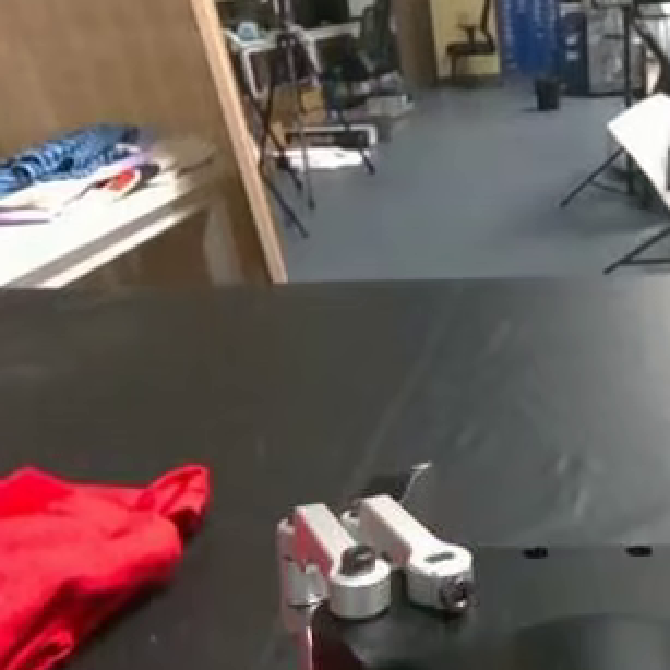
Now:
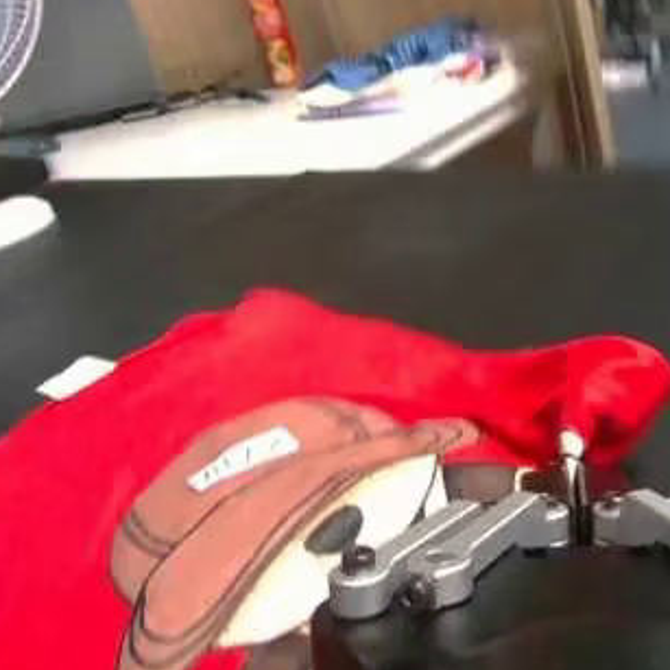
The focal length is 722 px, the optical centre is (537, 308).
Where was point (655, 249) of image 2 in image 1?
[226, 368]
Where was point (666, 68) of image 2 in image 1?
[382, 154]
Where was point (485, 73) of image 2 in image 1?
[141, 183]
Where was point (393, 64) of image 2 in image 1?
[34, 174]
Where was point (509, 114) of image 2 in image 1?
[171, 219]
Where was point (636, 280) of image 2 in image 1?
[200, 397]
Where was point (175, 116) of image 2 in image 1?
out of view
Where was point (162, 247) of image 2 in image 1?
out of view
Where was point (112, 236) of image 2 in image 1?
out of view
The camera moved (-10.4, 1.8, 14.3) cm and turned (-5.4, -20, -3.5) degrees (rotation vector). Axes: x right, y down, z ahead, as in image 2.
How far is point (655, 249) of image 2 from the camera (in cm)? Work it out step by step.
Match in image 1: (226, 368)
Lens distortion: small
With the camera's turn undone = (226, 368) rotated by (5.4, 20, 3.5) degrees = (495, 287)
Disparity in x = 495 - 655 = -160 px
Pixels from centre = 495 - 537 = -42 px
Depth = (focal length * move right - pixels from centre * move ahead) / disparity = (722 * (-10.4) - (-42) * 14.3) / (-160) = (-7508.8 - (-600.6)) / (-160) = -6908.2 / (-160) = 43.2 cm
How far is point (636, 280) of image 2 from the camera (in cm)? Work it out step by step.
Match in image 1: (200, 397)
Lens distortion: small
With the camera's turn undone = (200, 397) rotated by (5.4, 20, 3.5) degrees = (472, 312)
Disparity in x = 472 - 636 = -164 px
Pixels from centre = 472 - 537 = -65 px
Depth = (focal length * move right - pixels from centre * move ahead) / disparity = (722 * (-10.4) - (-65) * 14.3) / (-164) = (-7508.8 - (-929.5)) / (-164) = -6579.3 / (-164) = 40.1 cm
